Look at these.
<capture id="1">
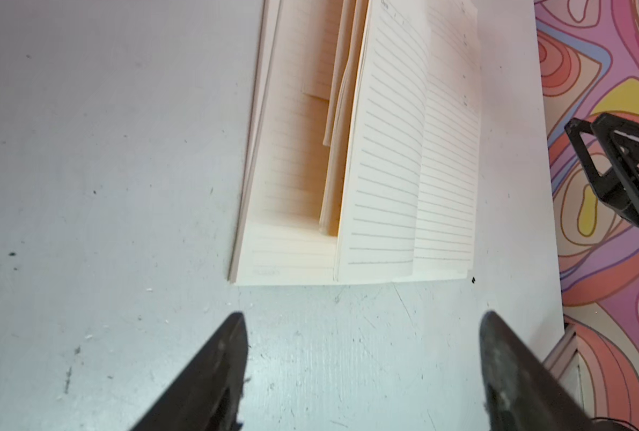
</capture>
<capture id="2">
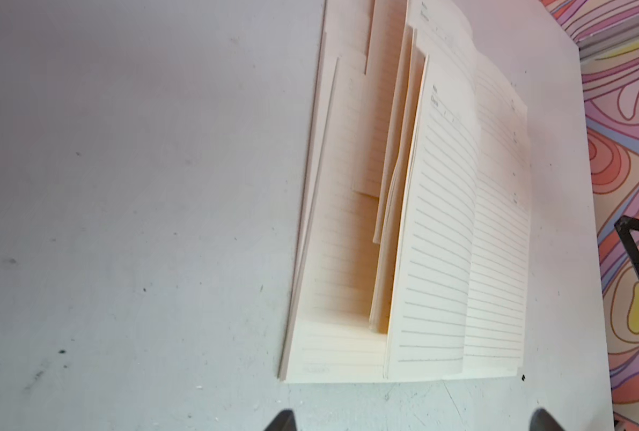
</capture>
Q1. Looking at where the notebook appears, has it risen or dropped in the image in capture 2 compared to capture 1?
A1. dropped

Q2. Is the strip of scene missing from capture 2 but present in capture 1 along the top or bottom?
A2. bottom

